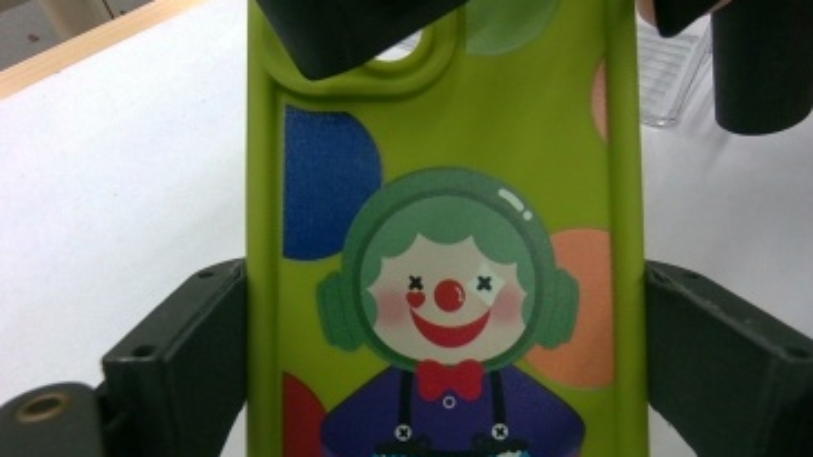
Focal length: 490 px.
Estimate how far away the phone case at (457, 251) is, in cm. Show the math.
True span ≈ 6.8 cm
Edge pixels: (248, 251), (642, 251)
Span in pixels = 642 − 248 = 394 px
Distance = focal length × true span / span in pixels = 490 × 6.8 / 394 = 8.5 cm
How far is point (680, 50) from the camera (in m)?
0.292
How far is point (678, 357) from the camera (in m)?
0.078
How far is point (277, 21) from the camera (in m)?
0.077
